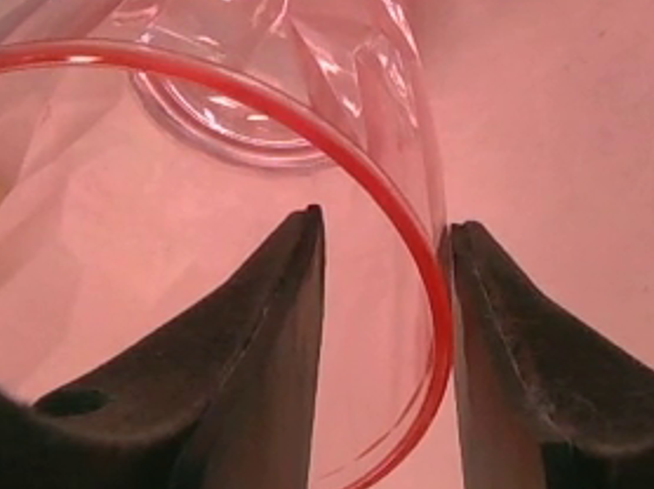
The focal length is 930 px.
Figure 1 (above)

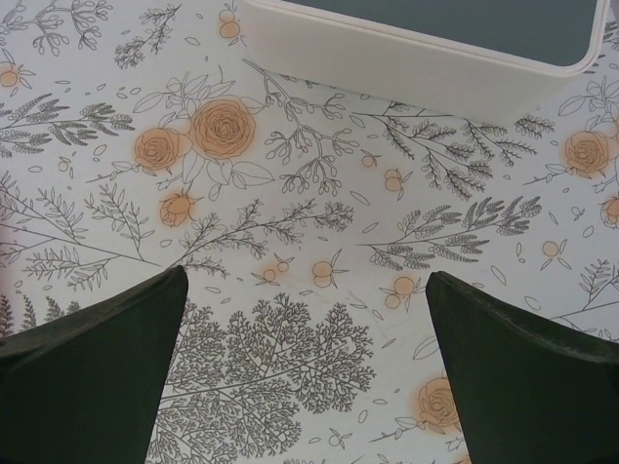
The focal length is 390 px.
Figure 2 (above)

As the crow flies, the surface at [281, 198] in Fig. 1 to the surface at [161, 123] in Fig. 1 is 32mm.
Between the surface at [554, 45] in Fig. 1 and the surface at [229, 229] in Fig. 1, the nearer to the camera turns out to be the surface at [554, 45] in Fig. 1.
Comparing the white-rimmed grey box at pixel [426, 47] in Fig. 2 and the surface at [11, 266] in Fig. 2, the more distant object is the surface at [11, 266] in Fig. 2.
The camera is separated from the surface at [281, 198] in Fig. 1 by 216mm.
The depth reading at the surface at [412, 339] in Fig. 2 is 217mm.
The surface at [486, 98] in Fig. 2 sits 210mm from the camera.
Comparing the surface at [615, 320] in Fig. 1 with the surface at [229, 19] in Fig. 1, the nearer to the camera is the surface at [229, 19] in Fig. 1.
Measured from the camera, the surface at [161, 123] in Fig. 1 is 207mm away.
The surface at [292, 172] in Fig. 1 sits 211mm from the camera.
